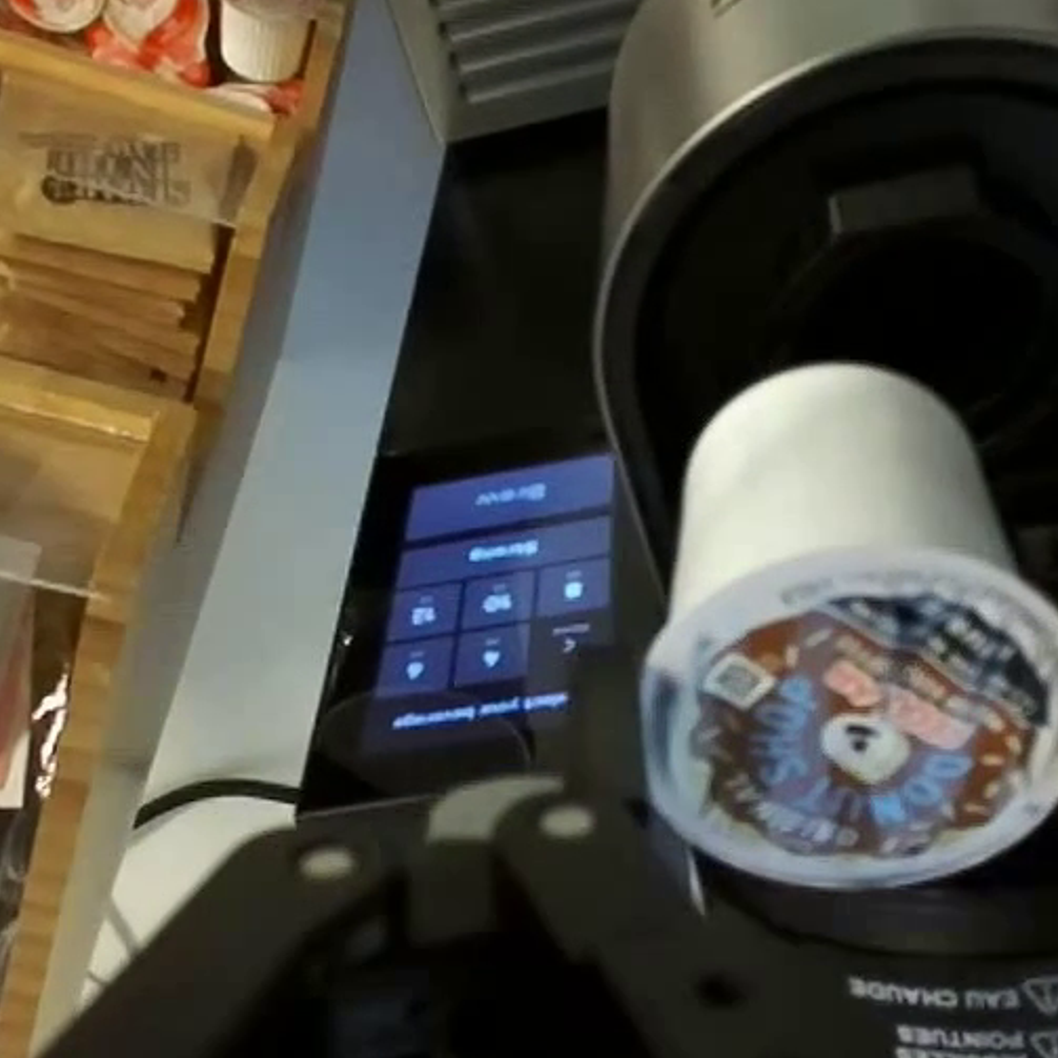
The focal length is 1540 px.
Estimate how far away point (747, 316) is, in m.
0.282
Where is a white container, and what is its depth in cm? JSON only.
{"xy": [867, 701], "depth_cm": 15.8}
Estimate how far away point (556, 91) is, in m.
0.509
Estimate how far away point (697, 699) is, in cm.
15.8
